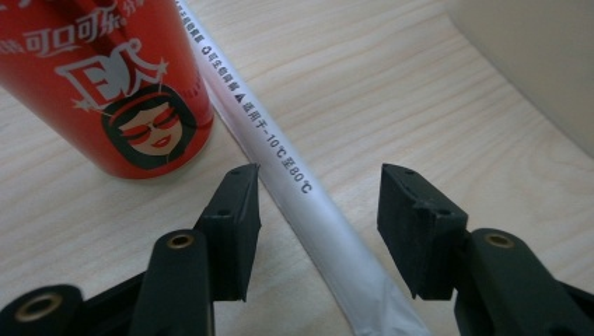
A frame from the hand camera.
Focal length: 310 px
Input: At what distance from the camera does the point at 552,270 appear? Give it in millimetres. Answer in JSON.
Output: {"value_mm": 114}
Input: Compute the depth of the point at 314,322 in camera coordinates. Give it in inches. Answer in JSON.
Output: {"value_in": 4.2}
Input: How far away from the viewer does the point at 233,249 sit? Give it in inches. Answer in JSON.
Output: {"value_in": 2.7}
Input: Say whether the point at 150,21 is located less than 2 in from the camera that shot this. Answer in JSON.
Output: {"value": false}
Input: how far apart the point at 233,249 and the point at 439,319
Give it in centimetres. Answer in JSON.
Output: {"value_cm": 8.2}
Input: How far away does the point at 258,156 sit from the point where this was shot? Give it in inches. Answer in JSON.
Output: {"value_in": 5.3}
